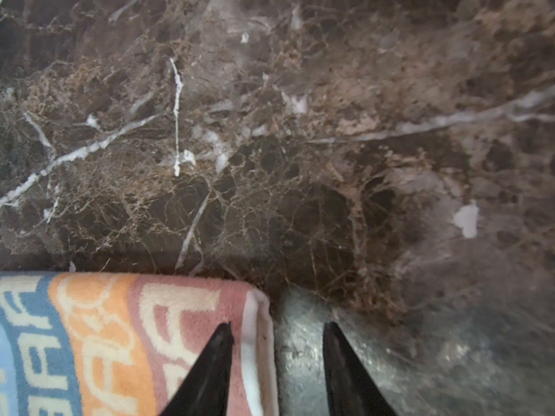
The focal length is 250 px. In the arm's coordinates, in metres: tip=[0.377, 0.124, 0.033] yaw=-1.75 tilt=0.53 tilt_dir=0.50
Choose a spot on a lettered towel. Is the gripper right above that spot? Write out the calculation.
Lettered towel: at (72, 345)
Going straight down, the gripper lands at: (290, 308)
Gap right in the image ~ -0.134 m
Gap up in the image ~ -0.039 m
Image right, in the arm's axes = (cos(yaw), sin(yaw)) = (cos(-1.75), sin(-1.75)) = (-0.178, -0.984)
Image up, in the arm's axes = (-sin(yaw), cos(yaw)) = (0.984, -0.178)
Move = gap right * image right + gap up * image up = -0.134 * (-0.178, -0.984) + (-0.039) * (0.984, -0.178) = (-0.015, 0.139) m
New position = tip + move = (0.377, 0.124) + (-0.015, 0.139) = (0.362, 0.263) m
Length of the move = sqrt((-0.015)**2 + 0.139**2) = 0.140 m
Lined up (within 0.02 m)? 0.140 >= 0.02, so no
